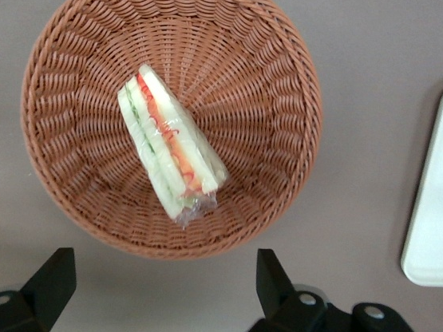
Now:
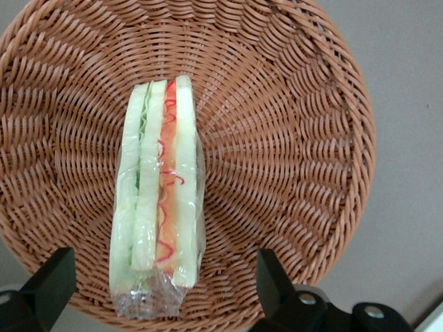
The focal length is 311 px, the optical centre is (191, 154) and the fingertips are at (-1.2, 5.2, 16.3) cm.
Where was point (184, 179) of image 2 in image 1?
[178, 129]
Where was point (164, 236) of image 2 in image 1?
[183, 169]
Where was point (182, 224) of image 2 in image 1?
[190, 155]
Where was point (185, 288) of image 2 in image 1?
[213, 191]
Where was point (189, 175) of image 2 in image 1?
[179, 124]
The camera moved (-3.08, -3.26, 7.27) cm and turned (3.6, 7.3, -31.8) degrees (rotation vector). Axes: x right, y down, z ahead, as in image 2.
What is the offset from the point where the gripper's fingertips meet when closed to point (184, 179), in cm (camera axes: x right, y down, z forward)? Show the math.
Match in image 1: (178, 129)
Lens distortion: small
Without the rotation = (178, 129) rotated by (-3.6, -7.3, 31.8) degrees = (150, 134)
Shift in y = 134 − 179 = -45 px
Pixels from centre = 134 − 154 = -20 px
Depth = (focal length × move down − pixels from centre × move ahead) / shift = (311 × (-3.26) − (-20) × 7.27) / (-45) = (-1013.86 − (-145.4)) / (-45) = -868.46 / (-45) = 19.3 cm
Right of the camera = (x − centre x) × depth / focal length = (184 − 191) × 19.3 / 311 = -0.4 cm
Down from the camera = (y − centre y) × depth / focal length = (179 − 154) × 19.3 / 311 = 1.6 cm
From the fingertips = (right, down, depth) − fingertips = (-0.4, 1.6, 19.3) − (-1.2, 5.2, 16.3) = (0.8, -3.6, 3.0) cm
Between the fingers? no
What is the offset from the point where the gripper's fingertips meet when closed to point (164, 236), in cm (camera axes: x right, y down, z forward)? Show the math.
Match in image 1: (183, 169)
Lens distortion: small
Without the rotation = (183, 169) rotated by (-3.6, -7.3, 31.8) degrees = (133, 171)
Shift in y = 171 − 236 = -65 px
Pixels from centre = 171 − 154 = 17 px
Depth = (focal length × move down − pixels from centre × move ahead) / shift = (311 × (-3.26) − 17 × 7.27) / (-65) = (-1013.86 − 123.59) / (-65) = -1137.45 / (-65) = 17.5 cm
Right of the camera = (x − centre x) × depth / focal length = (164 − 191) × 17.5 / 311 = -1.5 cm
Down from the camera = (y − centre y) × depth / focal length = (236 − 154) × 17.5 / 311 = 4.6 cm
From the fingertips = (right, down, depth) − fingertips = (-1.5, 4.6, 17.5) − (-1.2, 5.2, 16.3) = (-0.3, -0.6, 1.2) cm
Between the fingers? maybe
